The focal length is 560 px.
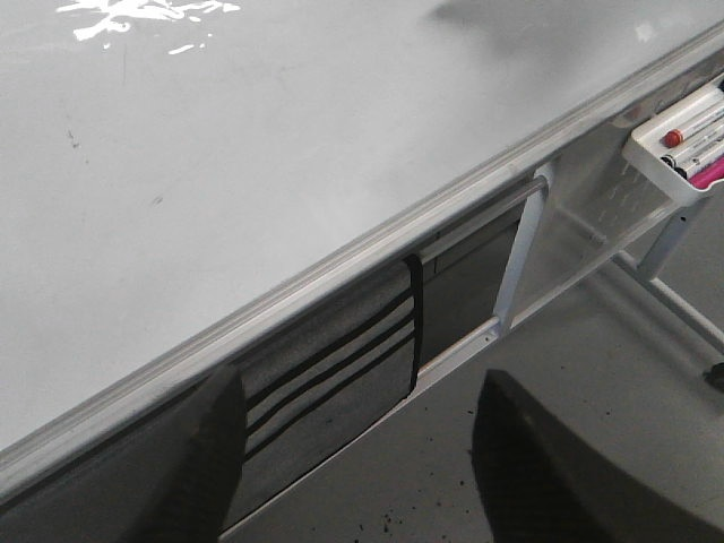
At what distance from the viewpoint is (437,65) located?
0.979ft

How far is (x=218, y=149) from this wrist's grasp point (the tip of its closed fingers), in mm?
175

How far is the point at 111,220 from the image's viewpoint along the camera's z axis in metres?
0.245

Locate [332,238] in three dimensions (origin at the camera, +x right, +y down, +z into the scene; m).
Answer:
(-0.017, -0.006, 0.300)

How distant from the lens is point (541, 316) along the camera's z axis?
1.203 meters

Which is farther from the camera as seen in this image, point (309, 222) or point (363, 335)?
point (363, 335)

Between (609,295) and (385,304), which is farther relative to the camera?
(609,295)

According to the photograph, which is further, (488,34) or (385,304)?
(385,304)

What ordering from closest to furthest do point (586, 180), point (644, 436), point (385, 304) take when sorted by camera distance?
point (385, 304) → point (586, 180) → point (644, 436)

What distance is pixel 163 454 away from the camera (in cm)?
7.7

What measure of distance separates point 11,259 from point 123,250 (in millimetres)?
42

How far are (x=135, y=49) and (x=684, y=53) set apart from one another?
0.350 meters

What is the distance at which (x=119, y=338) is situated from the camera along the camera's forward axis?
262 millimetres

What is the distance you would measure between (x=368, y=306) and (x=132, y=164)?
0.225 meters

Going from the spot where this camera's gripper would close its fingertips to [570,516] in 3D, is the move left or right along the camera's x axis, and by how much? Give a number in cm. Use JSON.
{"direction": "right", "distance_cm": 2.7}

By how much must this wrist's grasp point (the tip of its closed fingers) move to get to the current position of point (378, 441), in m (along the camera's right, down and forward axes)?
(0.030, 0.334, 0.950)

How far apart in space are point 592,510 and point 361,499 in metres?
1.030

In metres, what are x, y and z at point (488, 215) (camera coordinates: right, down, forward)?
(0.103, -0.028, 0.459)

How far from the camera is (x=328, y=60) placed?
0.271 meters

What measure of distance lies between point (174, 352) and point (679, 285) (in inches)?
47.33

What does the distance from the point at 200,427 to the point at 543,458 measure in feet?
0.168

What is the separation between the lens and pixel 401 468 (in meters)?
1.038

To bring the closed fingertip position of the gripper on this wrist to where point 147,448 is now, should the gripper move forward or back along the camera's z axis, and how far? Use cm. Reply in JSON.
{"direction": "back", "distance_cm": 3.8}

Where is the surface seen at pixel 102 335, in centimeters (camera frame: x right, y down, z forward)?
(-11.9, 4.0, 25.8)

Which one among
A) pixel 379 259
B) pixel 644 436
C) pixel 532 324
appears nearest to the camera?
pixel 379 259

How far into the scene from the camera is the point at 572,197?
1.804 feet

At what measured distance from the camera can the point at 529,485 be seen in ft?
0.284
